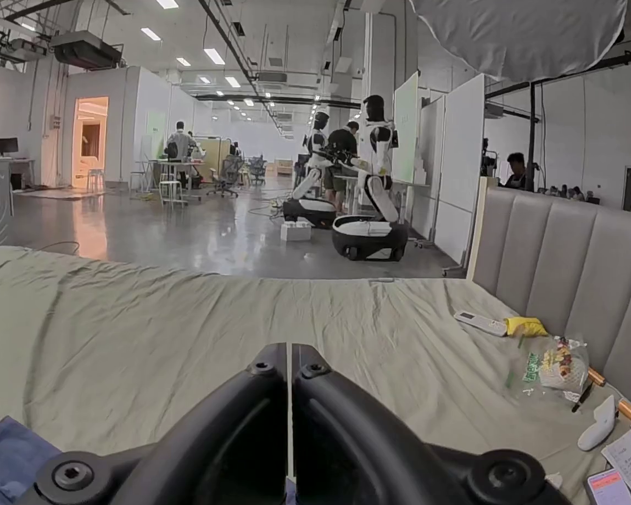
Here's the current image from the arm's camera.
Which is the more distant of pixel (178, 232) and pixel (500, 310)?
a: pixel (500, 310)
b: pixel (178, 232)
b
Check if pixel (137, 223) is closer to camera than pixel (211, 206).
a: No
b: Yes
b
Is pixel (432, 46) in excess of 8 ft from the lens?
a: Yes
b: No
a
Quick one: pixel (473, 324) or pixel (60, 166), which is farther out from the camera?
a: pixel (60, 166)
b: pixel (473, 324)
a
